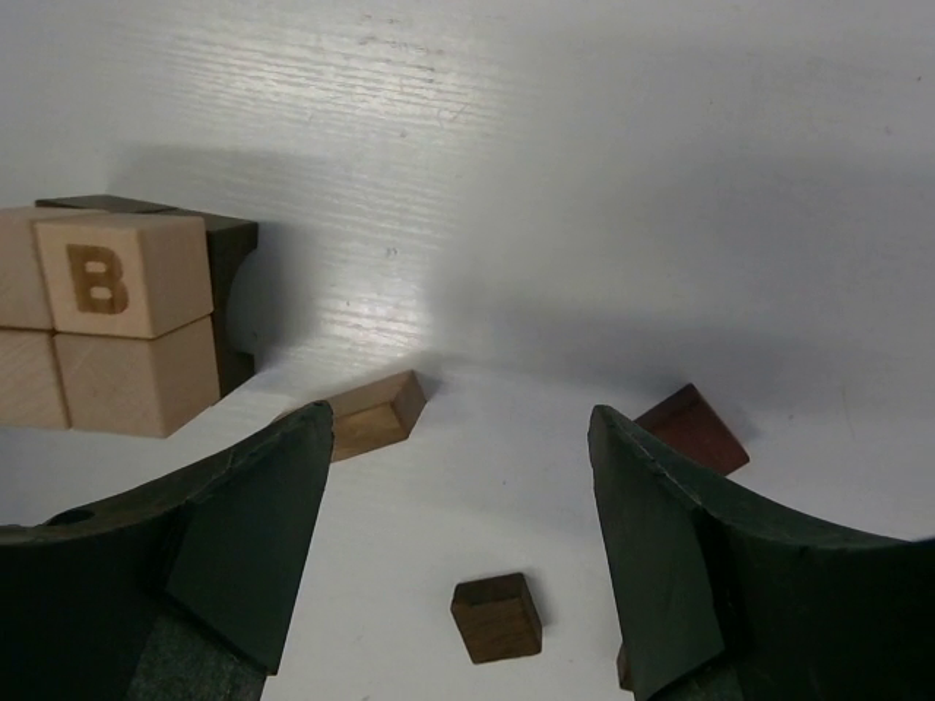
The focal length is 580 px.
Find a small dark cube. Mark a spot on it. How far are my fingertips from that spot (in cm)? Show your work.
Where the fingertips would meet: pixel (458, 419), depth ≈ 14.9 cm
Small dark cube: pixel (494, 614), depth ≈ 22.5 cm
Ahead = object depth − fingertip depth = 22.5 − 14.9 = 7.6 cm
Right of the fingertips ≈ 1.1 cm
Down from the fingertips ≈ 8.6 cm
Distance = √(ahead² + right² + down²) = √(7.6² + 1.1² + 8.6²) = 11.5 cm
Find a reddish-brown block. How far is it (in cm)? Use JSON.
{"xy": [682, 422], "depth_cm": 19.0}
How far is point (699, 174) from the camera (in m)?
0.18
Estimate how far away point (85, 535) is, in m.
0.06
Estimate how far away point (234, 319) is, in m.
0.21
